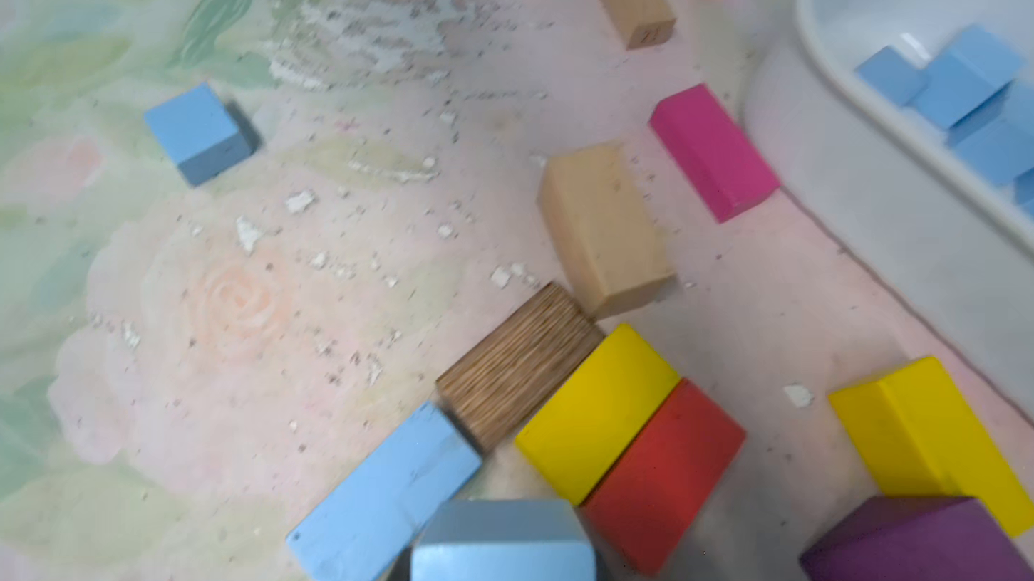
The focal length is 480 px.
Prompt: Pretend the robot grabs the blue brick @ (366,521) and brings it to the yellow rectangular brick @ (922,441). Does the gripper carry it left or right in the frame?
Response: right

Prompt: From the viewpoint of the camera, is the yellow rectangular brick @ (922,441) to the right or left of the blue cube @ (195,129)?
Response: right

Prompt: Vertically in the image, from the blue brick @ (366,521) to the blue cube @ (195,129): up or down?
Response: up

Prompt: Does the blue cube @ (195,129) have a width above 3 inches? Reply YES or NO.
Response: NO

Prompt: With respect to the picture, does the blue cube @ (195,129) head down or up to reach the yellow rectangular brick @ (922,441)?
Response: down

